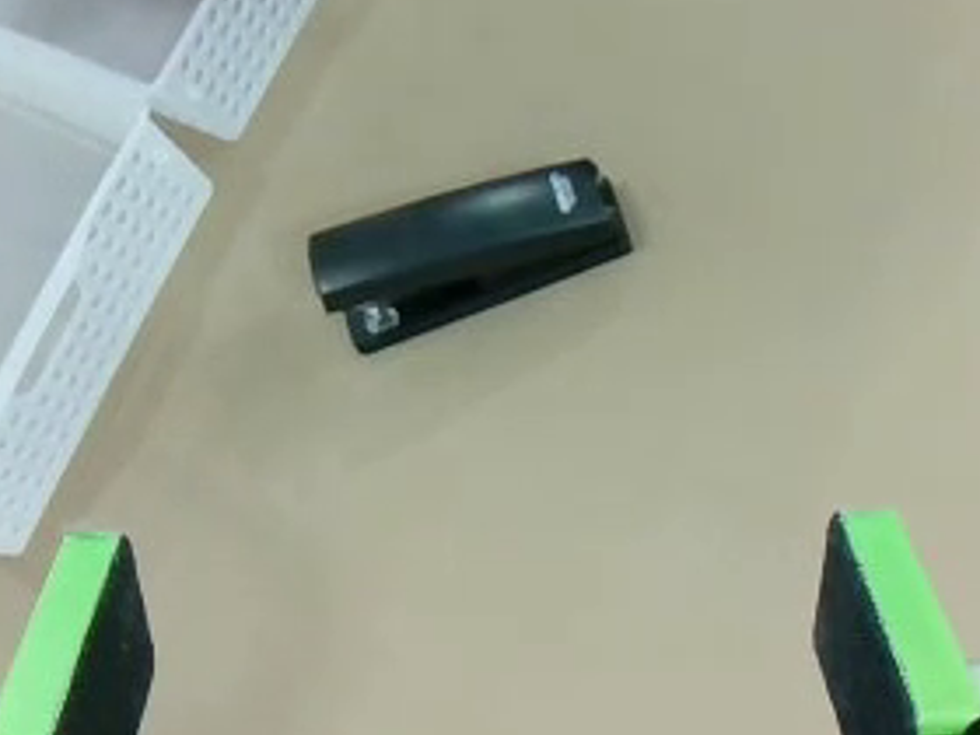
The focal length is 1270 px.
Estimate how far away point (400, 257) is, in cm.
46.4
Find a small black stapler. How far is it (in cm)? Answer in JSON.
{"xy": [404, 271], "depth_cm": 46.4}
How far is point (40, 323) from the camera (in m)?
0.489
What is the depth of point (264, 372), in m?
0.526
